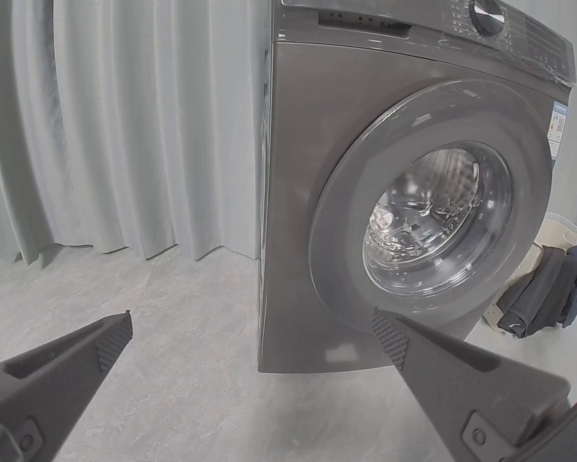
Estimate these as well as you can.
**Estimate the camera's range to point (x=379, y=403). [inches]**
23.4 inches.

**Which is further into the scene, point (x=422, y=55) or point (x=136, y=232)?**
Point (x=136, y=232).

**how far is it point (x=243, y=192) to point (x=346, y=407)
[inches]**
27.6 inches.

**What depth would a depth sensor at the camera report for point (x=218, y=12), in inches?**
22.7 inches.

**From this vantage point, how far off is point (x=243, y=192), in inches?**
34.1 inches.

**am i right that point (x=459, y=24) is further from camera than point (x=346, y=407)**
No.

